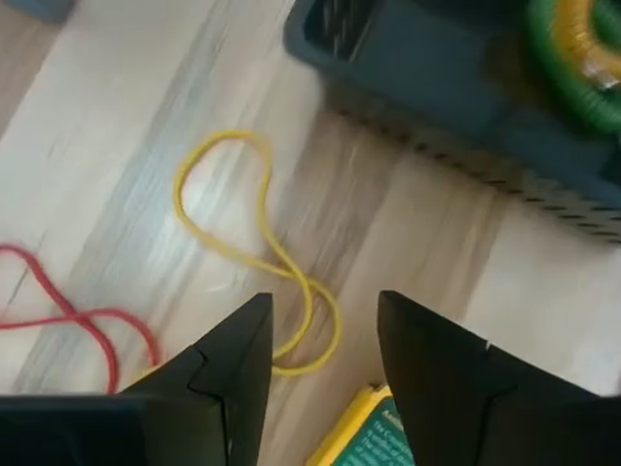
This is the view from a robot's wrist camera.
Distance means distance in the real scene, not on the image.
Q: What's the straight distance from pixel [276, 298] over to pixel [229, 139]?
A: Around 0.060 m.
Q: How far into the scene is the crayon box near [374, 434], counting from the camera?
A: Around 0.134 m.
Q: Pixel [229, 139] or pixel [388, 97], farther from camera?
A: Pixel [229, 139].
Q: Find out if pixel [183, 181] is farther than 0.1 m from the camera
A: Yes.
